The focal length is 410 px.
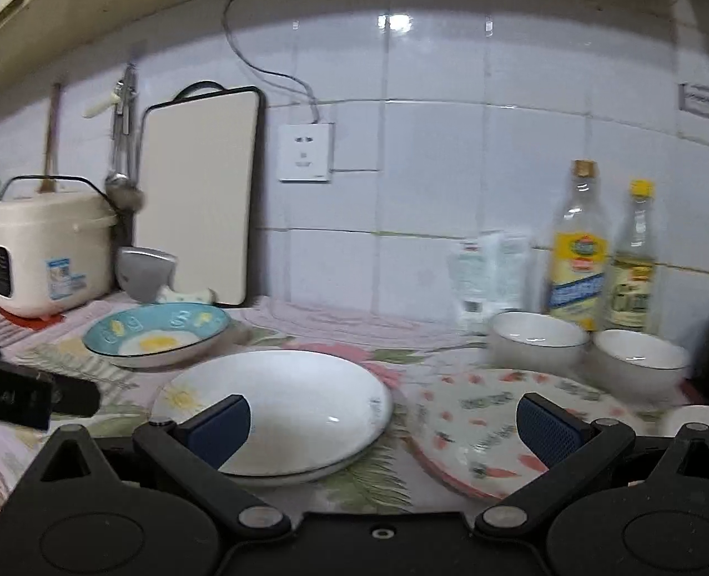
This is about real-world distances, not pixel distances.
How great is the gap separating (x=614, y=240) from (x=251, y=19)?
688 millimetres

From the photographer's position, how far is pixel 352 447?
0.289m

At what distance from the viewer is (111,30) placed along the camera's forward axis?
67.6cm

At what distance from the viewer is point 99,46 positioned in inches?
27.42

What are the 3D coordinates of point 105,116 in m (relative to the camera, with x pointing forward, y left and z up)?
(0.727, 0.546, 0.376)

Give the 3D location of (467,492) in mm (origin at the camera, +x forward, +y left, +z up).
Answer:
(246, -74, -137)

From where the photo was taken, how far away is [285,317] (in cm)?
62.6

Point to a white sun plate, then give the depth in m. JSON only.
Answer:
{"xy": [283, 409], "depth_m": 0.367}

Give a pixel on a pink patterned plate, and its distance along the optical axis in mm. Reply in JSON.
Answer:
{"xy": [492, 423], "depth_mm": 342}

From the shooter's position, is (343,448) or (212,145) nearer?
(343,448)

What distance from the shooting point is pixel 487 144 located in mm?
545

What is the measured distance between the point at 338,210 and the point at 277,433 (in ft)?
1.275

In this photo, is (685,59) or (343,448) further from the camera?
(685,59)

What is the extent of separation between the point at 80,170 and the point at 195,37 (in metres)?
0.417

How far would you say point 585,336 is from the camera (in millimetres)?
410

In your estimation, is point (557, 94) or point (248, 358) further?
point (557, 94)

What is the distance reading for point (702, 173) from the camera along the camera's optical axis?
44.3 centimetres

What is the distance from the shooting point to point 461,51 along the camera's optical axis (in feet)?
1.705

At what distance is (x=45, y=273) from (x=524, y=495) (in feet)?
2.454

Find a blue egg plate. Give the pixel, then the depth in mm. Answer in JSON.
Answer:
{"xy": [159, 334], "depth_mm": 530}
